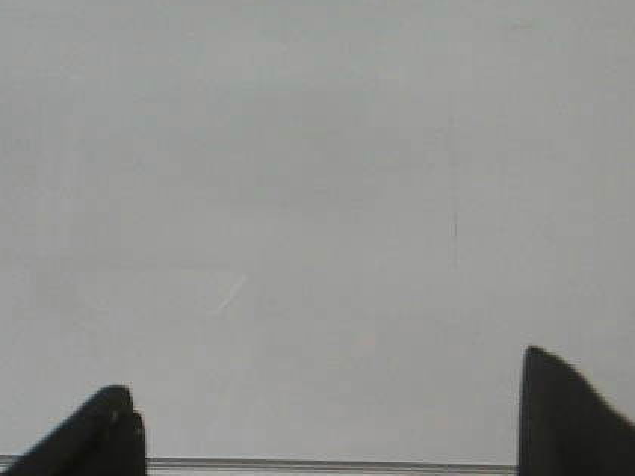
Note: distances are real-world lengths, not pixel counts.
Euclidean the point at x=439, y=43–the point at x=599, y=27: 2.7 inches.
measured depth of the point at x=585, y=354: 15.5 inches.
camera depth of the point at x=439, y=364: 15.7 inches.
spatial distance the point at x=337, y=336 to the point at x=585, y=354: 5.2 inches.
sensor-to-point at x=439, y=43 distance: 12.8 inches.
